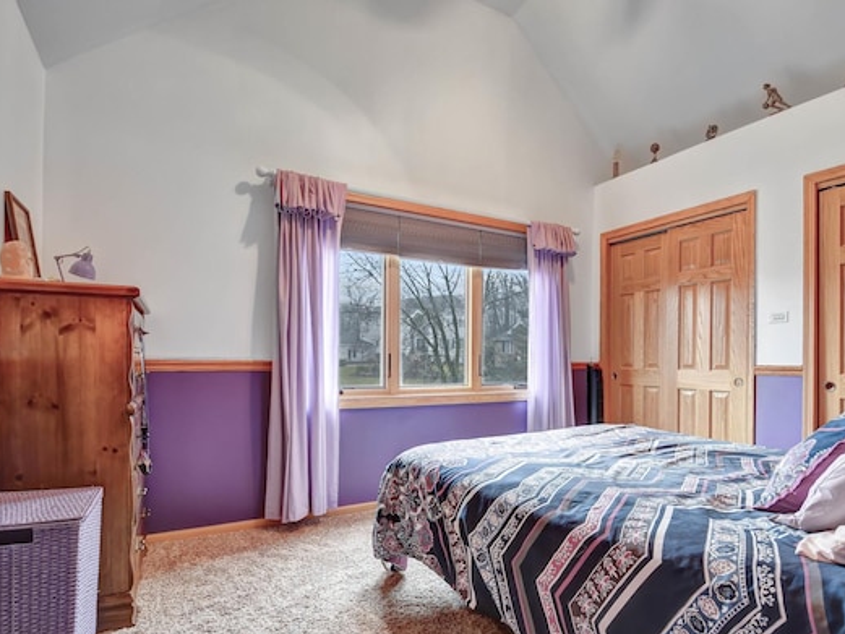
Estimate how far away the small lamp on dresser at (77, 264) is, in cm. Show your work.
Edge pixels: (55, 263), (94, 263)
Physical size ~ 17.2 cm
Size in the image = 94 - 55 = 39 px
Focal length ~ 490 px
Distance from the camera = focal length * physical size / size in the image = 490 * 17.2 / 39 = 216.1 cm
